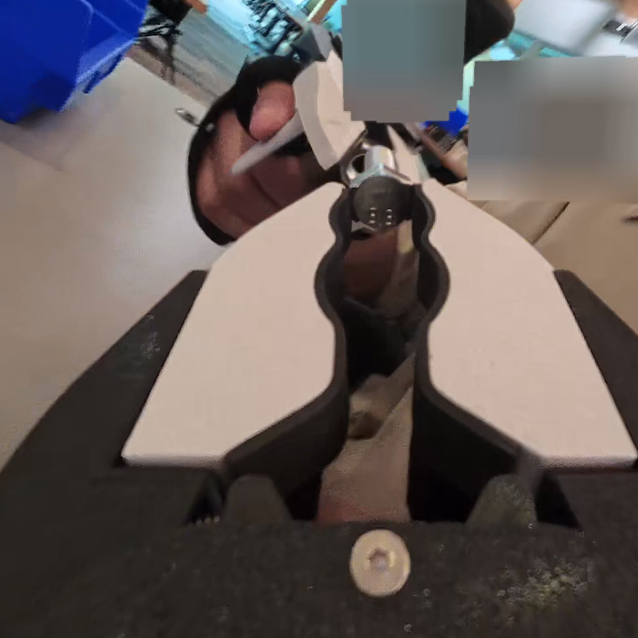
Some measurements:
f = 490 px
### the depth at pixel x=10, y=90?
32.3 centimeters

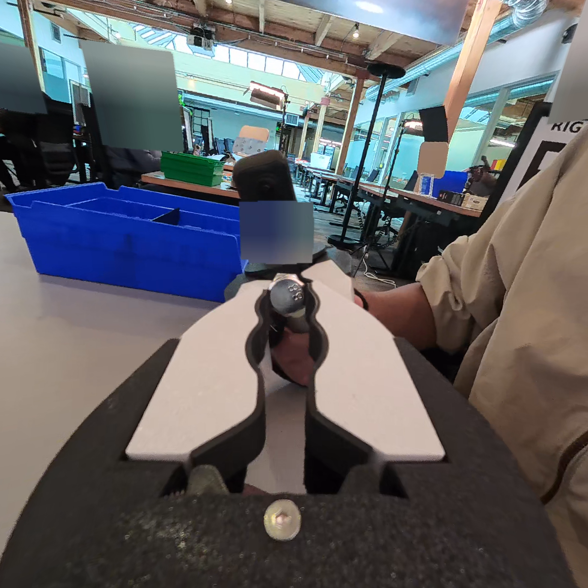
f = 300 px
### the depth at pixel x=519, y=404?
31.2 centimeters

